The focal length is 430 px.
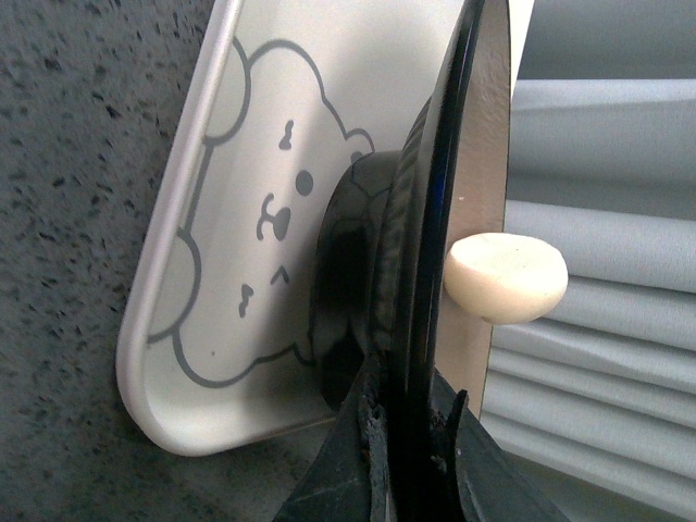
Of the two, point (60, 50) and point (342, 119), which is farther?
point (342, 119)

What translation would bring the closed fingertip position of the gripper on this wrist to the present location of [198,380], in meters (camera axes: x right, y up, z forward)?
(-0.052, -0.011, 0.026)

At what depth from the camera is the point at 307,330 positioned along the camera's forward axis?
0.571ft

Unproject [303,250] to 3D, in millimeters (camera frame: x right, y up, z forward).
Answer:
(-17, 6, 162)

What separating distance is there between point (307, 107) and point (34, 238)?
9.3 cm

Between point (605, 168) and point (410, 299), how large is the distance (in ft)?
1.177

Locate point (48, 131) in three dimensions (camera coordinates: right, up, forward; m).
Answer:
(-0.060, 0.027, 0.085)

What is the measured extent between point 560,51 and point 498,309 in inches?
13.48

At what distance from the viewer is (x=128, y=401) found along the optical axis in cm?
10.1

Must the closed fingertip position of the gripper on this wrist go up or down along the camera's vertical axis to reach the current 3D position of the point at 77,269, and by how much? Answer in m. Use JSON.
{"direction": "up", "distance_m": 0.022}

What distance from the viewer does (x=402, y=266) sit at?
0.079 m

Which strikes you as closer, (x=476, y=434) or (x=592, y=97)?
(x=476, y=434)

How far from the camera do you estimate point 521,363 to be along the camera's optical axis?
1.169ft

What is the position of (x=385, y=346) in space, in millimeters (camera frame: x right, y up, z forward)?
(8, -17, 91)

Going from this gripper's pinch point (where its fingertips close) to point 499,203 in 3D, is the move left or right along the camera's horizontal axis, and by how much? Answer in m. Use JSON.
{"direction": "right", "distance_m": 0.073}

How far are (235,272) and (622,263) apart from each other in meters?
0.305

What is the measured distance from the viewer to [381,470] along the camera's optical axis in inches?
2.52

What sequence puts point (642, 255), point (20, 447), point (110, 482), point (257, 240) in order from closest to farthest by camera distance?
point (20, 447), point (110, 482), point (257, 240), point (642, 255)

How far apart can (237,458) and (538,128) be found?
353mm

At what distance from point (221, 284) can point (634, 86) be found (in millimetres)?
357

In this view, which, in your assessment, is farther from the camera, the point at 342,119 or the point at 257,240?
the point at 342,119

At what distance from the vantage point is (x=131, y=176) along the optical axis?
3.99 inches

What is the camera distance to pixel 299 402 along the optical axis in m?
0.173

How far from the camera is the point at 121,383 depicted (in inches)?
3.91

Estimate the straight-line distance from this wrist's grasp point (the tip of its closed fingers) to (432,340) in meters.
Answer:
0.027

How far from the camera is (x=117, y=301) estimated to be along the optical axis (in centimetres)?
10.5

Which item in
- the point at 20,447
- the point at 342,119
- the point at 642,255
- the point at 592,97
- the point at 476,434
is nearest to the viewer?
the point at 476,434
